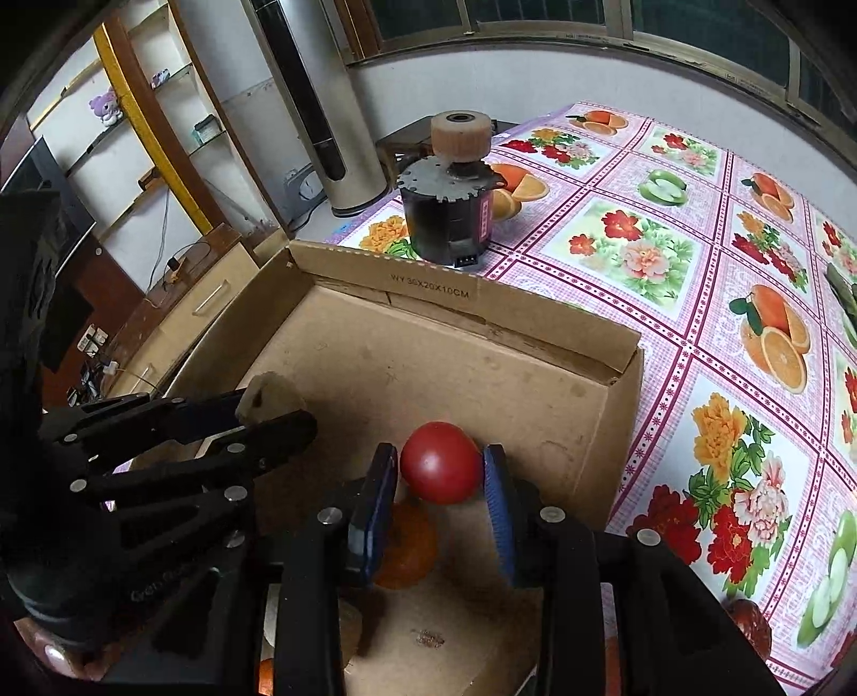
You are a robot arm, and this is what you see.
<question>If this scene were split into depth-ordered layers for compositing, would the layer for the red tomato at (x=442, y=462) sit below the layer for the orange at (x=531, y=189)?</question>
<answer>no</answer>
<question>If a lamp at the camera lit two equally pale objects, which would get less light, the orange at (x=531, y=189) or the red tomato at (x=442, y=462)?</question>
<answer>the orange</answer>
